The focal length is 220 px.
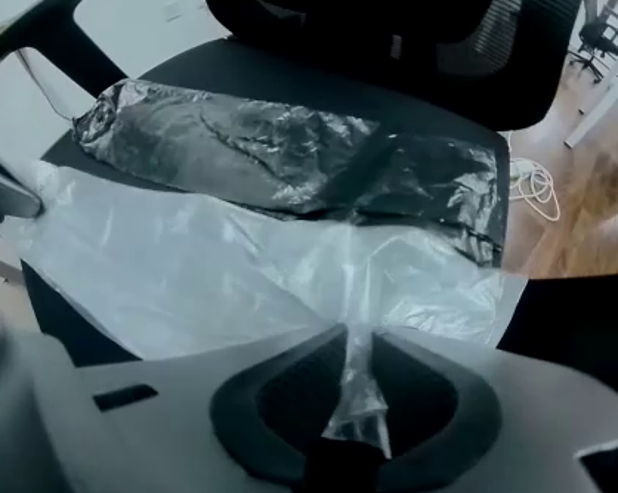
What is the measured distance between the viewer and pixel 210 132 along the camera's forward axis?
17.4 centimetres

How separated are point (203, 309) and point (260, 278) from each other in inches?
1.84

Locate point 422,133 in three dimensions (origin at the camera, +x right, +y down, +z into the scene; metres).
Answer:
(0.087, -0.089, 0.145)

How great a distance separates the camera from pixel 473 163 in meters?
0.126

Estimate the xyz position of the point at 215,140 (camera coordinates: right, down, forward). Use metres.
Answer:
(-0.080, -0.083, 0.170)

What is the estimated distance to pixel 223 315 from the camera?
0.144 m

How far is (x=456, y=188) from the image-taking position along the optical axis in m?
0.123

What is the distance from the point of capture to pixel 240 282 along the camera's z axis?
0.476ft

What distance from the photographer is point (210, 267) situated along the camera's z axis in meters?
0.151

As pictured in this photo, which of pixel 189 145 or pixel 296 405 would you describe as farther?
pixel 189 145

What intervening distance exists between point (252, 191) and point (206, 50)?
0.288 metres

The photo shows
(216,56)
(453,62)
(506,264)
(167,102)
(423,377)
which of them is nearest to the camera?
(423,377)

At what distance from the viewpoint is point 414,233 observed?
12.1cm

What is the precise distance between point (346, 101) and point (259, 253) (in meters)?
0.152

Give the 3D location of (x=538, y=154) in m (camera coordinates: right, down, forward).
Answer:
(0.900, -0.351, 0.538)

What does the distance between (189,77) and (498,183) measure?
351 mm

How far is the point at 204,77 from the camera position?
21.9 cm

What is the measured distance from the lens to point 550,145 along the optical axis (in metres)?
0.538

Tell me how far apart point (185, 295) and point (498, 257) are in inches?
8.25

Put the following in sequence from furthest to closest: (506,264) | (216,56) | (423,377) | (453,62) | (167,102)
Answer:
(506,264) > (216,56) > (167,102) > (453,62) > (423,377)

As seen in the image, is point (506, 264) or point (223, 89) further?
point (506, 264)

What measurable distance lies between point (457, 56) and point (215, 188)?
224 millimetres

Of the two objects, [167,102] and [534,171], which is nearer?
[167,102]
